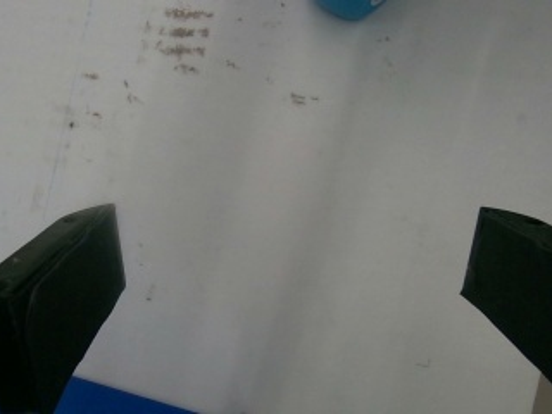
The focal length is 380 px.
Can you tell how far the spot at pixel (304, 149) is from the camera?
Options: 430 millimetres | 216 millimetres | 852 millimetres
=> 216 millimetres
Based on this photo, what's the distance between the spot at pixel (230, 194) and the spot at pixel (304, 149)?
Options: 31 millimetres | 125 millimetres | 50 millimetres | 79 millimetres
=> 50 millimetres
Find the distance between the spot at pixel (163, 135) and the camera.
Options: 124 millimetres | 219 millimetres | 70 millimetres
=> 219 millimetres
Report the depth value at the spot at pixel (230, 194).
Options: 217 millimetres | 362 millimetres
=> 217 millimetres
please estimate depth for the spot at pixel (551, 326)
Options: 165 millimetres | 266 millimetres | 103 millimetres | 64 millimetres
=> 64 millimetres
Has the spot at pixel (31, 271) got more than 30 millimetres of space between it and the camera?
Options: No | Yes
=> Yes
